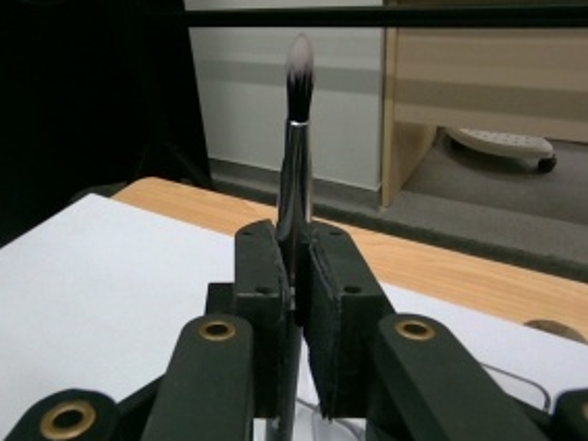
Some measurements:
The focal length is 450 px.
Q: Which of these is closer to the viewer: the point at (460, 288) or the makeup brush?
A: The makeup brush.
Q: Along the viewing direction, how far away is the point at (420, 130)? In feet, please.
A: 5.8ft.
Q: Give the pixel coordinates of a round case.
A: I can't see the round case here.
